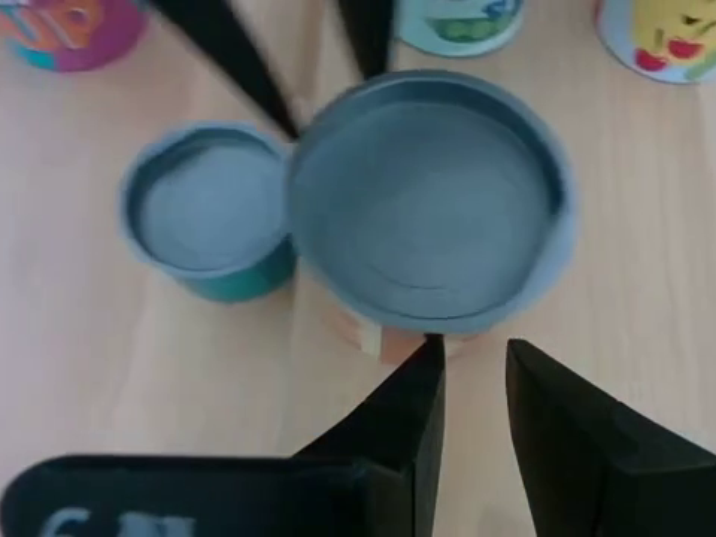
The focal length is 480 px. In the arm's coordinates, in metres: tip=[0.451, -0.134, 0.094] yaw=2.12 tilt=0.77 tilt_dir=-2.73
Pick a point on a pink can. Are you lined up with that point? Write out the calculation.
Pink can: at (67, 35)
Spot straight below the gripper: (472, 357)
Error right in the picture ≈ -0.159 m
Error up in the picture ≈ 0.151 m
Picture right, in the arm's axes = (cos(yaw), sin(yaw)) = (cos(2.12), sin(2.12)) = (-0.522, 0.853)
Picture up, in the arm's axes = (-sin(yaw), cos(yaw)) = (-0.853, -0.522)
Move = error right × picture right + error up × picture up = -0.159 × (-0.522, 0.853) + 0.151 × (-0.853, -0.522) = (-0.046, -0.214) m
Goal = tip + move = (0.451, -0.134) + (-0.046, -0.214) = (0.405, -0.348) m
Length of the move = √((-0.046)² + (-0.214)²) = 0.219 m
Lined up (within 0.02 m)? 0.219 ≥ 0.02, so no
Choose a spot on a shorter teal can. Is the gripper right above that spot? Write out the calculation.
Shorter teal can: at (203, 215)
Spot straight below the gripper: (472, 357)
Error right in the picture ≈ -0.087 m
Error up in the picture ≈ 0.066 m
Picture right, in the arm's axes = (cos(yaw), sin(yaw)) = (cos(2.12), sin(2.12)) = (-0.522, 0.853)
Picture up, in the arm's axes = (-sin(yaw), cos(yaw)) = (-0.853, -0.522)
Move = error right × picture right + error up × picture up = -0.087 × (-0.522, 0.853) + 0.066 × (-0.853, -0.522) = (-0.011, -0.109) m
Goal = tip + move = (0.451, -0.134) + (-0.011, -0.109) = (0.440, -0.243) m
Length of the move = √((-0.011)² + (-0.109)²) = 0.110 m
Lined up (within 0.02 m)? 0.110 ≥ 0.02, so no
